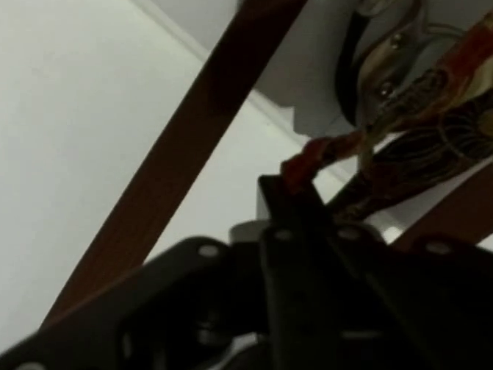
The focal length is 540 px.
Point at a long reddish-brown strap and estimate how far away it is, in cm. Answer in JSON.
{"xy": [238, 51], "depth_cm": 18.9}
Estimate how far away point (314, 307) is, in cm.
9.4
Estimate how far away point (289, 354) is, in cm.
7.9
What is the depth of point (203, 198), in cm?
23.0
